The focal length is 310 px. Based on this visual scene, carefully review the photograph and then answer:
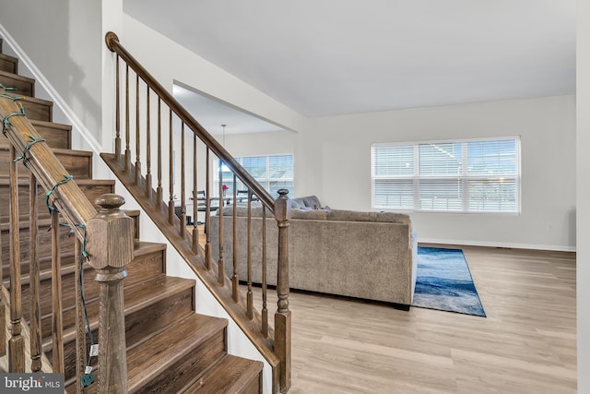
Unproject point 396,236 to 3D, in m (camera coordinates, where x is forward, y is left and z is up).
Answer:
(2.91, -0.95, -0.37)

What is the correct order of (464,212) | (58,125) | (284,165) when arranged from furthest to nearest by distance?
(284,165), (464,212), (58,125)

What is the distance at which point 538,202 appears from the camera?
5387mm

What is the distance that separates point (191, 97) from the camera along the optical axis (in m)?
5.15

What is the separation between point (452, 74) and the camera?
4254mm

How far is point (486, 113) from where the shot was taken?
5.66 m

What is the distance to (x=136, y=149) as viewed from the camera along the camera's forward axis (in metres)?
2.17

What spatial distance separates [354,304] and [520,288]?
193cm

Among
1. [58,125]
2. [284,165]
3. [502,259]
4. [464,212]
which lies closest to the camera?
[58,125]

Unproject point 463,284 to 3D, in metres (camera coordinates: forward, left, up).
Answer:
(3.57, -1.92, -1.00)

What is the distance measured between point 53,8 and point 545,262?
20.5ft

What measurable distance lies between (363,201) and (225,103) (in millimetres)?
3613

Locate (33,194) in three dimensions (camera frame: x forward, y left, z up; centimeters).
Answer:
(90, 76, 1)

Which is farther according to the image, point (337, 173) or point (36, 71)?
point (337, 173)

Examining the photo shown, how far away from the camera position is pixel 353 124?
260 inches

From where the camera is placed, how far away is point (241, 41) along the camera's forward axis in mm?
3297

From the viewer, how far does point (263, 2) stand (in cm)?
262

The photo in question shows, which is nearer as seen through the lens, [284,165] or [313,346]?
[313,346]

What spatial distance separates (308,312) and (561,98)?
5.60 metres

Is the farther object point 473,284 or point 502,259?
point 502,259

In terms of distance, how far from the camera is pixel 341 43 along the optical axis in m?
3.35

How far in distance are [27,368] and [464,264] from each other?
4.76 m

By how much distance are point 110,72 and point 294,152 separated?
469cm
